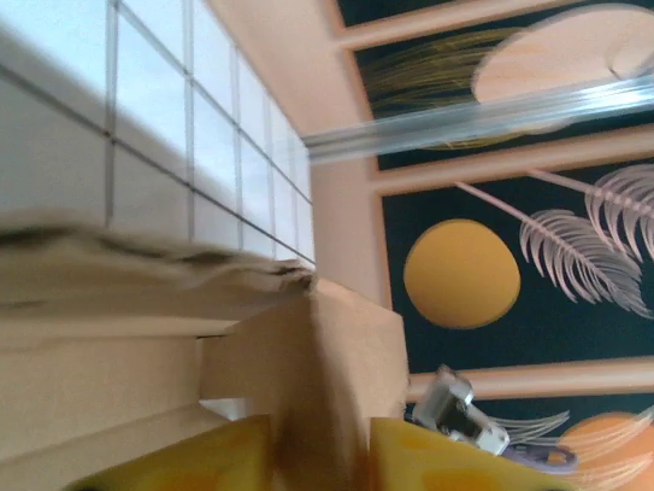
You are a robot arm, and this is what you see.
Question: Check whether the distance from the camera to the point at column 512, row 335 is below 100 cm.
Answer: Yes

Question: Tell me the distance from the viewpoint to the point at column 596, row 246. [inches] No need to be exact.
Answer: About 29 in

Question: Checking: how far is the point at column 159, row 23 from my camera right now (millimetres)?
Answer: About 376 mm

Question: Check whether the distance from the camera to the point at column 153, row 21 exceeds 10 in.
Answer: Yes

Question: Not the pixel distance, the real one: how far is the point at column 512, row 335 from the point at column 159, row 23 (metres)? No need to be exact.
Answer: About 0.65 m

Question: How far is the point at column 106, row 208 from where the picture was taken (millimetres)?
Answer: About 283 mm

